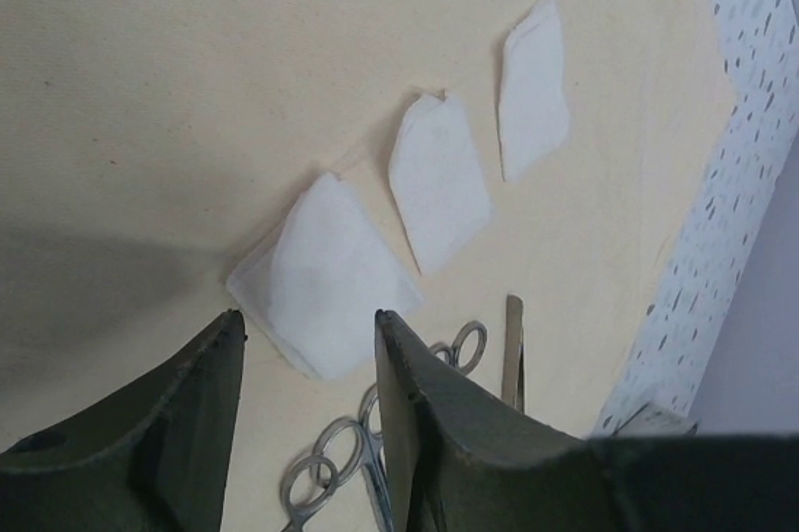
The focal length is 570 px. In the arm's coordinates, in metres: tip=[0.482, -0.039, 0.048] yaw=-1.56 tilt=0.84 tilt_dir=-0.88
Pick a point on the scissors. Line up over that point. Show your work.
Scissors: pixel (301, 513)
Going straight down, the gripper lands at: (245, 278)
Offset right in the image ≈ 0.021 m
Offset up in the image ≈ -0.109 m
Image right, in the arm's axes = (cos(yaw), sin(yaw)) = (cos(-1.56), sin(-1.56)) = (0.011, -1.000)
Image up, in the arm's axes = (-sin(yaw), cos(yaw)) = (1.000, 0.011)
Move = offset right × image right + offset up × image up = 0.021 × (0.011, -1.000) + (-0.109) × (1.000, 0.011) = (-0.109, -0.022) m
Goal = tip + move = (0.482, -0.039) + (-0.109, -0.022) = (0.373, -0.061) m
Distance to move = √((-0.109)² + (-0.022)²) = 0.111 m
Lined up before the move (within 0.02 m)? 0.111 ≥ 0.02, so no
